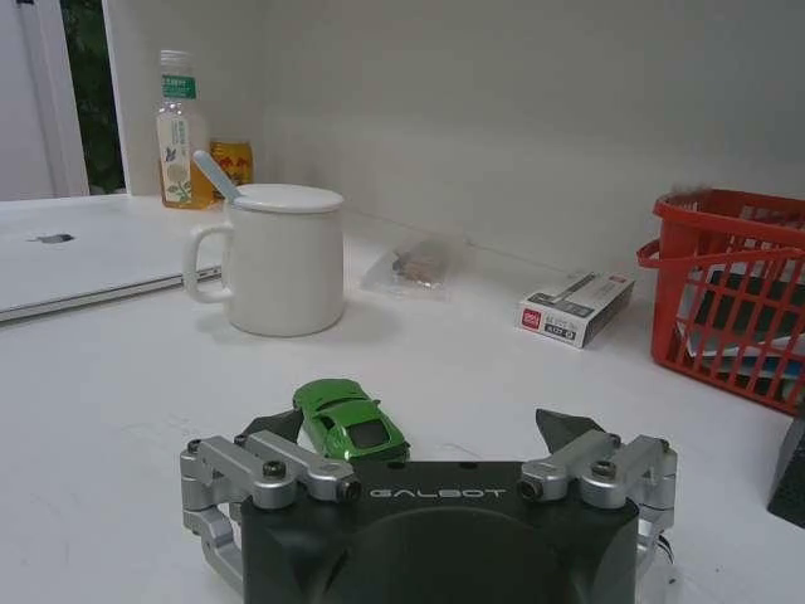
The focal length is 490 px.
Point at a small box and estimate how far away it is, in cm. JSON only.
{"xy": [576, 307], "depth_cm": 39.9}
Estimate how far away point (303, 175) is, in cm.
83.8
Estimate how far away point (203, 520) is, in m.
0.163
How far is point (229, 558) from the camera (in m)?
0.161
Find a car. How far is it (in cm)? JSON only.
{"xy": [351, 419], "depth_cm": 23.4}
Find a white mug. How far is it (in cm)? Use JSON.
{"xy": [283, 257], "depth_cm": 33.6}
